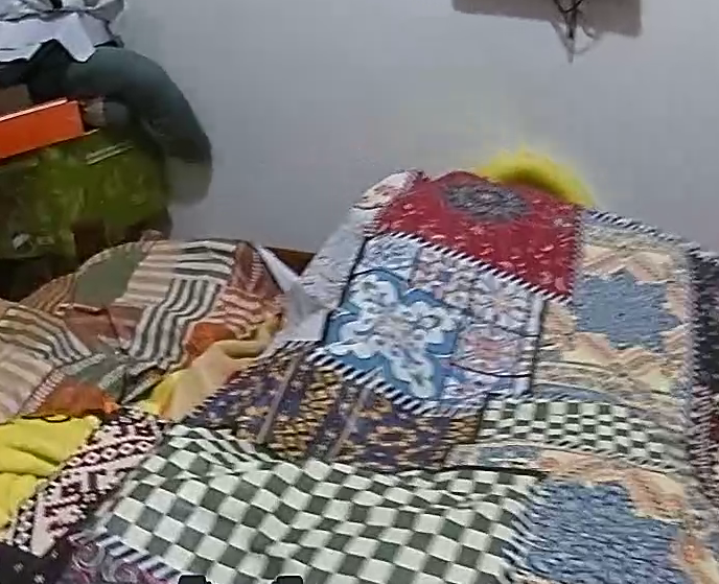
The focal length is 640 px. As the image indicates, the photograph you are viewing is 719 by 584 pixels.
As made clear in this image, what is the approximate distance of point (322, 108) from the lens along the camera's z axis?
1606 millimetres

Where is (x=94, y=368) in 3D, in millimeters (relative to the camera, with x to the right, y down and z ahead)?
(-376, 102, 864)

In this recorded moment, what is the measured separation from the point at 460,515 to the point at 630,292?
448 mm

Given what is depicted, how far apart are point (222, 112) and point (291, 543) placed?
1534 mm

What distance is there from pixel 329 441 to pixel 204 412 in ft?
0.419

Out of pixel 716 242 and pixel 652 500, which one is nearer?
pixel 652 500

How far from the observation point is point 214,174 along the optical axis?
5.930 ft

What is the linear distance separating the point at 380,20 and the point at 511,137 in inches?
15.81

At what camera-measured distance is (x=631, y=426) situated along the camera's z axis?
527 mm

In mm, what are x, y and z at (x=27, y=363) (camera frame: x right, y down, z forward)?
(-452, 85, 800)

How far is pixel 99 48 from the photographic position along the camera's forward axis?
4.890 feet

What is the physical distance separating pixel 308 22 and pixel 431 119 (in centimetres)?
37.9

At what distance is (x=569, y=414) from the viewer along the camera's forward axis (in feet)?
1.818

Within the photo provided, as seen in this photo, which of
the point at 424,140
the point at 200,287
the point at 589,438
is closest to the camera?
the point at 589,438

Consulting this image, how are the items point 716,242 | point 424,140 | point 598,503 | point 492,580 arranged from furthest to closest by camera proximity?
1. point 424,140
2. point 716,242
3. point 598,503
4. point 492,580

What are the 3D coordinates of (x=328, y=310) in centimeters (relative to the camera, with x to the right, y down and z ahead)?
(-3.1, 1.9, 65.7)

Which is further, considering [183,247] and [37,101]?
[37,101]

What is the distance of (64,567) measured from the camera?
1.088 feet

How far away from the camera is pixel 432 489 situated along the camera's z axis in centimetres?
40.6

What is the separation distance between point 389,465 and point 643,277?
1.365ft

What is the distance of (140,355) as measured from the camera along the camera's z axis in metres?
0.975

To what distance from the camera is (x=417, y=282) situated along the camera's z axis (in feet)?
2.246

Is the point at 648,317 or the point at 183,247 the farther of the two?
the point at 183,247
